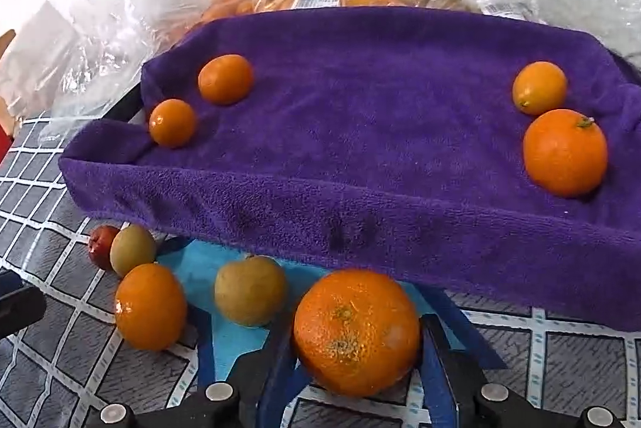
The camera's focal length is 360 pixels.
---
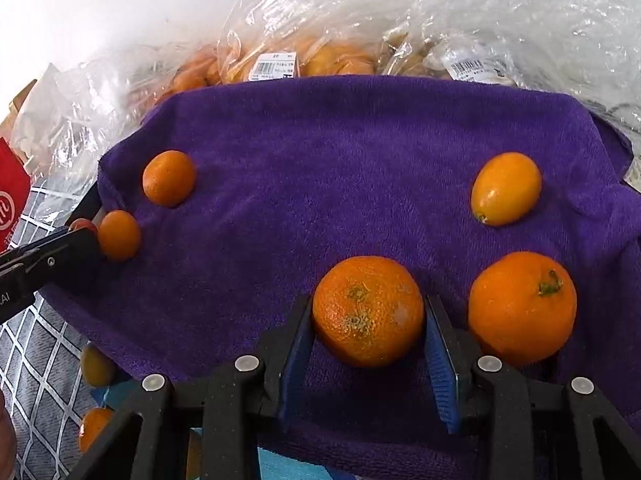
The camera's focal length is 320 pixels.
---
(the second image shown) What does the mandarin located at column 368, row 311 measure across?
0.038 m

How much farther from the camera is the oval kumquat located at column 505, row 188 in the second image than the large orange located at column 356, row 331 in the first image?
0.037 m

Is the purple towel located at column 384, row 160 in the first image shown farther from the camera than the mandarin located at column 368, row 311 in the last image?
yes

